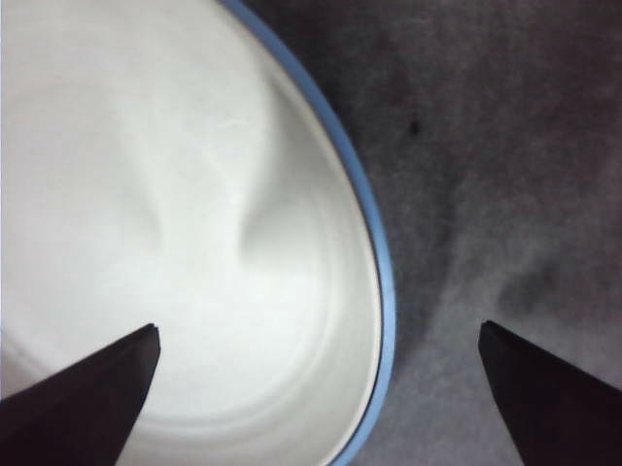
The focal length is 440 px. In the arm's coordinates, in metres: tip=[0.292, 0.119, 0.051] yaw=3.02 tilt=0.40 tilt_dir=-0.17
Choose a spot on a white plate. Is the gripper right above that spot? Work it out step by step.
White plate: at (180, 196)
Where the gripper would land: (342, 308)
Gap right in the image ≈ -0.061 m
Gap up in the image ≈ 0.030 m
Image right, in the arm's axes = (cos(yaw), sin(yaw)) = (cos(3.02), sin(3.02)) = (-0.993, 0.121)
Image up, in the arm's axes = (-sin(yaw), cos(yaw)) = (-0.121, -0.993)
Move = gap right × image right + gap up × image up = -0.061 × (-0.993, 0.121) + 0.030 × (-0.121, -0.993) = (0.057, -0.037) m
Goal = tip + move = (0.292, 0.119) + (0.057, -0.037) = (0.349, 0.082) m
Length of the move = √(0.057² + (-0.037)²) = 0.068 m
Lined up (within 0.02 m)? 0.068 ≥ 0.02, so no
